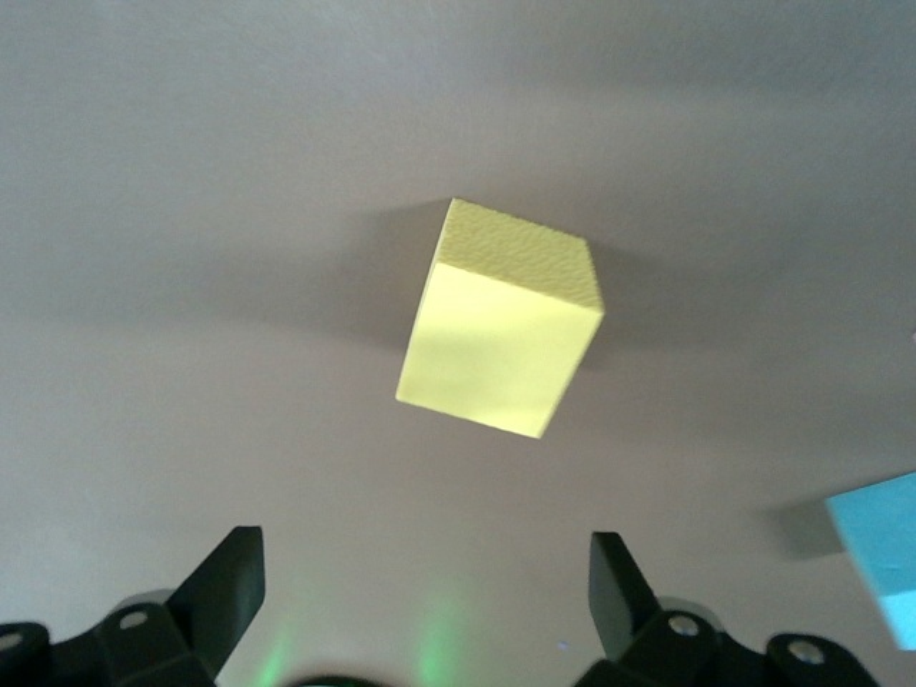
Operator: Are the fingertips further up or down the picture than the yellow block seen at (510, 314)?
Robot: down
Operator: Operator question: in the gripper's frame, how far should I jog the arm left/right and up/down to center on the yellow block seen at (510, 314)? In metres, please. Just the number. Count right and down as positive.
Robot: (0.027, -0.072)
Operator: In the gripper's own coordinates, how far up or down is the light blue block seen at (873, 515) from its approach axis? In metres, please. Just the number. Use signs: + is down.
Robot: 0.040
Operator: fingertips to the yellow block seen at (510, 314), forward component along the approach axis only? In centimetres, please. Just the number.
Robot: 3.5
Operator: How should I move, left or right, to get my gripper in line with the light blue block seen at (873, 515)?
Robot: right
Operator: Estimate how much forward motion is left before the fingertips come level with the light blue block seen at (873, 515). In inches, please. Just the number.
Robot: 5.2
